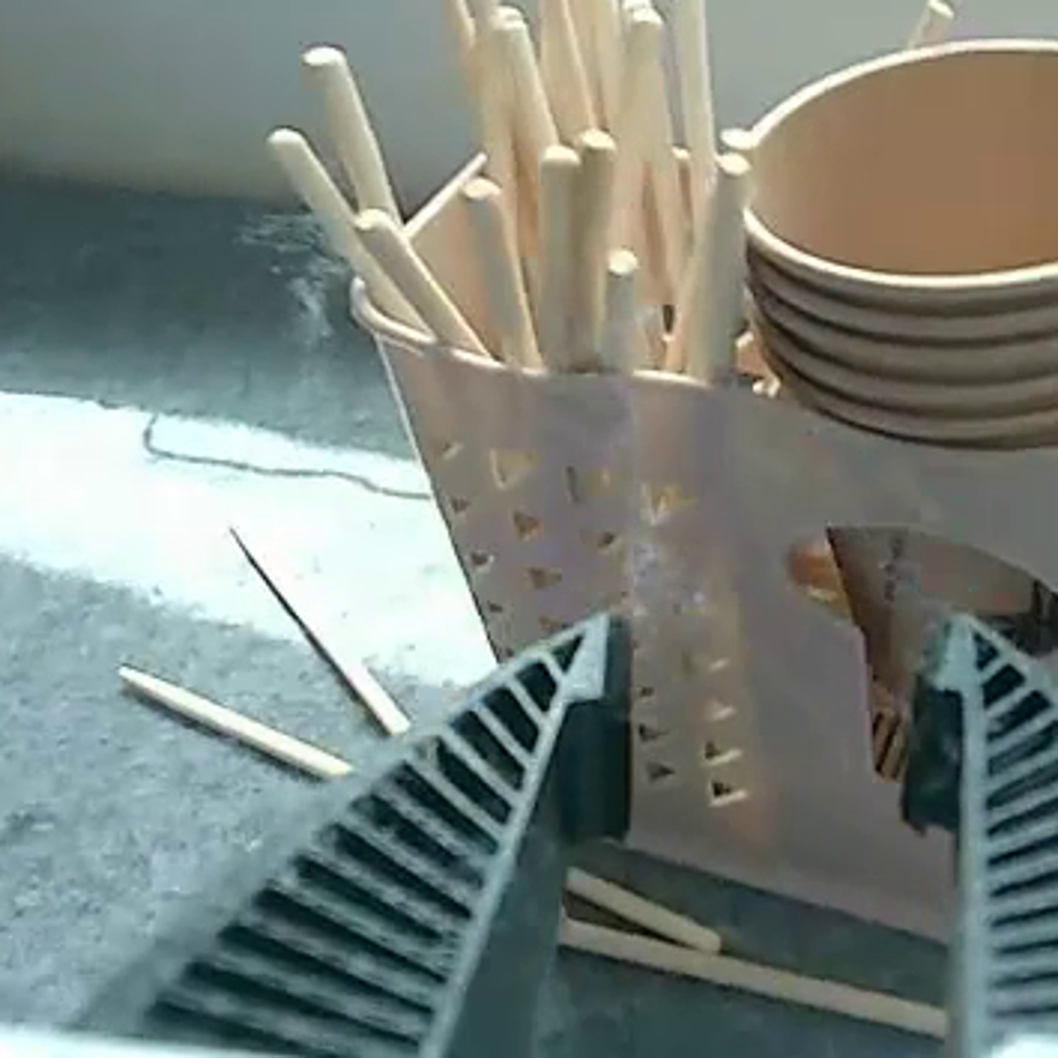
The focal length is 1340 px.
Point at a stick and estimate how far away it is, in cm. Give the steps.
Location: (378, 234)
Opposite edges: (366, 214), (463, 350)
Apparent size = sqrt((463 - 366)^2 + (350 - 214)^2) = 167 px
Actual size: about 2.8 cm
Distance from the camera = focal length * actual size / apparent size = 1340 * 2.8 / 167 = 22.5 cm
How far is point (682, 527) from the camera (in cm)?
23.2
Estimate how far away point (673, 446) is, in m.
0.219
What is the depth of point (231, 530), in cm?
42.5
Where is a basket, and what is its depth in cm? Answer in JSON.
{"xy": [670, 503], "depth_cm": 22.9}
